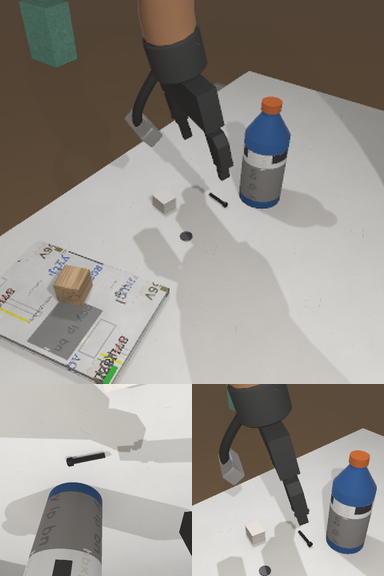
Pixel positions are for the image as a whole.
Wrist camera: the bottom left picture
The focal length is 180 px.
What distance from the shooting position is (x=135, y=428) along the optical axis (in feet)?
0.545

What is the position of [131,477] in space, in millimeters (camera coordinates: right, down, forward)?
(41, -3, 206)

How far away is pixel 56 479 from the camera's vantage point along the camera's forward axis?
213 millimetres

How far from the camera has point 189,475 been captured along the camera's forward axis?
0.661 feet

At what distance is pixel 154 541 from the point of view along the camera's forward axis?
0.299 metres

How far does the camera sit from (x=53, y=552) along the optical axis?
0.152 meters

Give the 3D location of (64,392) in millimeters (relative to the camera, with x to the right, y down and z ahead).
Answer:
(-25, -72, 148)

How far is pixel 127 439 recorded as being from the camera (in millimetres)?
174

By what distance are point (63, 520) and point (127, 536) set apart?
0.498 ft

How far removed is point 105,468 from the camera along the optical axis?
199 millimetres

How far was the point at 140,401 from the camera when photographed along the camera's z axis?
0.149 m
